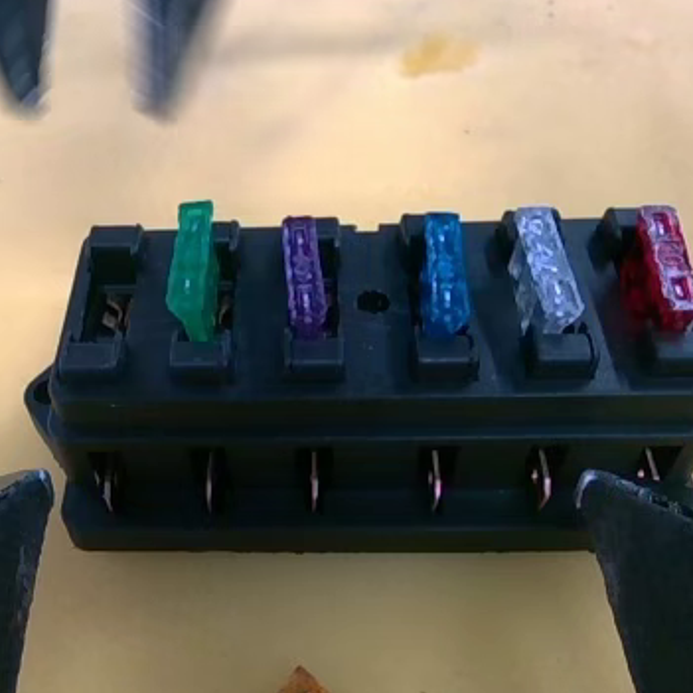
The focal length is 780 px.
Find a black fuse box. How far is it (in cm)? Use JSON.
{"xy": [374, 437], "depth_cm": 10.8}
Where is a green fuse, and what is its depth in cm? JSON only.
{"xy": [194, 267], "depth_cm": 10.8}
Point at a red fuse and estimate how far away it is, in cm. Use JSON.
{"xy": [660, 283], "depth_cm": 10.3}
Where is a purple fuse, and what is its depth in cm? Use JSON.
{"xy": [305, 277], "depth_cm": 11.0}
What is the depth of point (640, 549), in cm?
8.8
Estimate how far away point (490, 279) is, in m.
0.12
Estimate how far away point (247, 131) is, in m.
0.19
